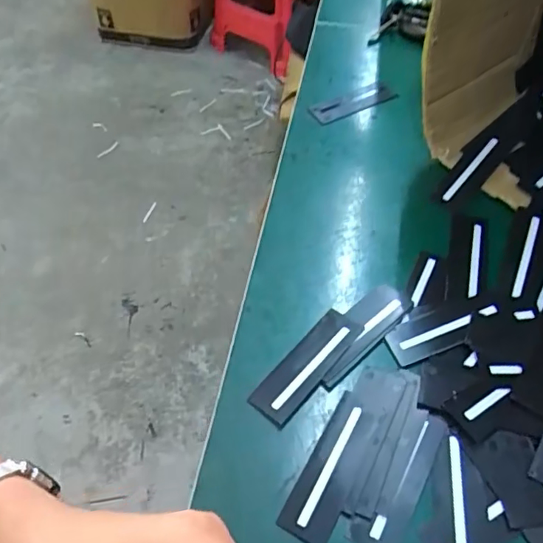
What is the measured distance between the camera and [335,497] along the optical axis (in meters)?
0.318

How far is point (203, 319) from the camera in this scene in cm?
129.3

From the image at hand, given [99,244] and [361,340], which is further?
[99,244]

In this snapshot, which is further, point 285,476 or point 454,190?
point 454,190

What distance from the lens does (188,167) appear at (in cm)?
152.3

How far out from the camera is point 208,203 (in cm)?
148.0

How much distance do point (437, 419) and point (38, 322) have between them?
118.4 cm

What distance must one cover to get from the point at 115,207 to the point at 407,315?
4.183 ft

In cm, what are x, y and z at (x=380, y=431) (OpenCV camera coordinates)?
(6.8, 10.0, 33.8)

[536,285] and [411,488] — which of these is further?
[536,285]

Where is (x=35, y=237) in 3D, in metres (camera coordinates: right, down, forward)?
(-0.622, -0.089, 1.426)

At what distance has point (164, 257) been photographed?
55.05 inches

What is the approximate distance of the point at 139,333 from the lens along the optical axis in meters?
1.264

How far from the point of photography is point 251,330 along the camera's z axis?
0.392m

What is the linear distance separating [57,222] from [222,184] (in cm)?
47.4

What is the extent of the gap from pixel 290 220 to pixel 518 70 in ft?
0.964

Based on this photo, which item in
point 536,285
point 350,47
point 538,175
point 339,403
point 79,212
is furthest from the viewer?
point 79,212

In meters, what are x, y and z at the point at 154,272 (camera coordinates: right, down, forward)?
(-0.296, 0.003, 1.368)

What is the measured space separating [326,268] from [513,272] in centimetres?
14.3

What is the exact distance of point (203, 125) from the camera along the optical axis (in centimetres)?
181.1

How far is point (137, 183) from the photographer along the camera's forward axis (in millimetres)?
1594

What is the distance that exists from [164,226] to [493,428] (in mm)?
1234

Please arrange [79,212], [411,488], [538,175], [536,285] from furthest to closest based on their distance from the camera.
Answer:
[79,212] > [538,175] > [536,285] > [411,488]
